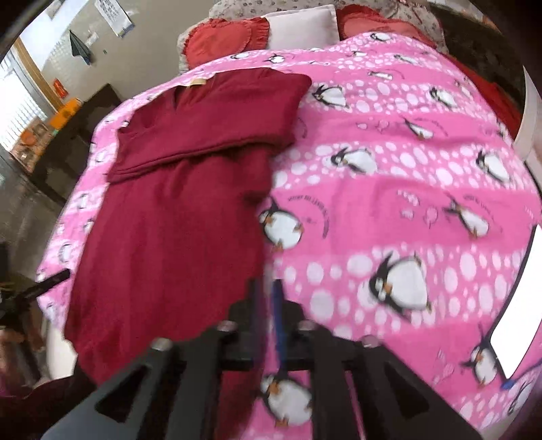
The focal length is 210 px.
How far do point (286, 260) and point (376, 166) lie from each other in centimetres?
13.4

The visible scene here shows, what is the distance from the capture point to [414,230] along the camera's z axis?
0.13 m

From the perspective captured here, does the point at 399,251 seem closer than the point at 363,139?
Yes

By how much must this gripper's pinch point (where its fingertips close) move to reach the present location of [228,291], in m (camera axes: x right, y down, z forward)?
(-0.027, 0.011, 0.026)

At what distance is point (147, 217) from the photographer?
0.739 feet

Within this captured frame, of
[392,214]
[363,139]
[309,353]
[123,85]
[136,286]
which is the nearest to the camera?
[309,353]

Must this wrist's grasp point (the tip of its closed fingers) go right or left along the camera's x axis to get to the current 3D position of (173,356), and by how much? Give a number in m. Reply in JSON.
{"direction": "left", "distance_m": 0.033}

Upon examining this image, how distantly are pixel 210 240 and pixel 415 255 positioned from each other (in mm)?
172

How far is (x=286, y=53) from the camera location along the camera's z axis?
1.118ft

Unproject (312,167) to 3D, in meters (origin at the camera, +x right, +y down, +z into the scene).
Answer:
(0.051, -0.064, 0.200)

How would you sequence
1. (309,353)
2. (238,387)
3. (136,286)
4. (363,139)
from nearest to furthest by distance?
(309,353) < (238,387) < (136,286) < (363,139)

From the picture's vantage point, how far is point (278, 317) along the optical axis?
8.9 centimetres

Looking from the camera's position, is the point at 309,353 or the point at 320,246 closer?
the point at 309,353

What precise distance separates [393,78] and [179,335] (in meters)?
0.42

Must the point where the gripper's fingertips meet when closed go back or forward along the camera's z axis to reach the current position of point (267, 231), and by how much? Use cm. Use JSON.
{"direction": "forward", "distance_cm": 4.9}

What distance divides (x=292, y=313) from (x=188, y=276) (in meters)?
0.11

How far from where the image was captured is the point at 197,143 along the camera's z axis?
24.1 centimetres

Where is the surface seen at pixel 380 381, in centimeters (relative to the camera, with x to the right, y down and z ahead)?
(3.8, 4.8, 4.5)

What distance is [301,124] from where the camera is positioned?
0.760 ft

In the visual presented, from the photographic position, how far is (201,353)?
62 mm

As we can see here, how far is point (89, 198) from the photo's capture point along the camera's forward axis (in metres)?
0.35

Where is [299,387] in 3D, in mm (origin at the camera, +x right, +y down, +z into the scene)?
(25, 107, 110)

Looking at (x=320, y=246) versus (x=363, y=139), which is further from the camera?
(x=363, y=139)

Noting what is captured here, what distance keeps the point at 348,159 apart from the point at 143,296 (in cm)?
24.5

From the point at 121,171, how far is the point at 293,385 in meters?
0.40

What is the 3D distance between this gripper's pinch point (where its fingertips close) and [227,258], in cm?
5.1

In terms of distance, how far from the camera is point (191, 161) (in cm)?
24.7
